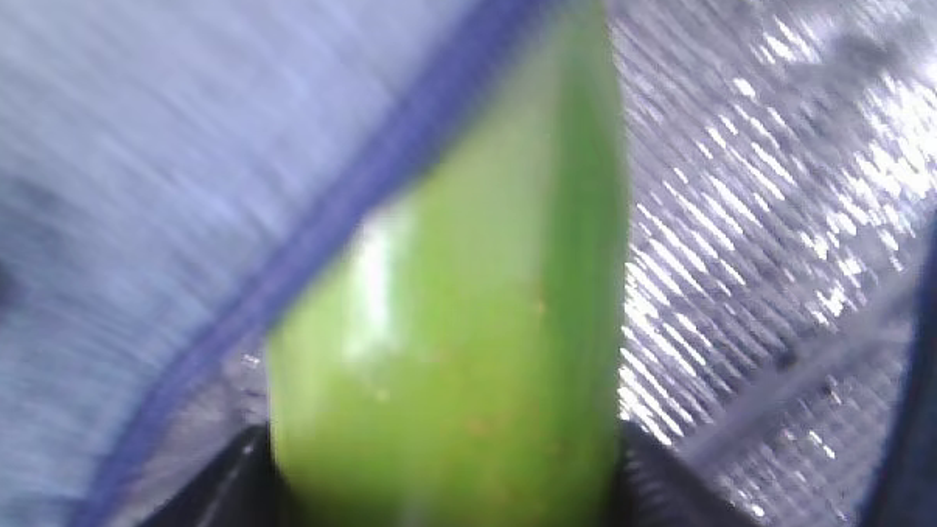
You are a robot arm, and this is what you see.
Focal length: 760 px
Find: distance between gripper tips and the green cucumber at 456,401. It measures 2.9 cm.
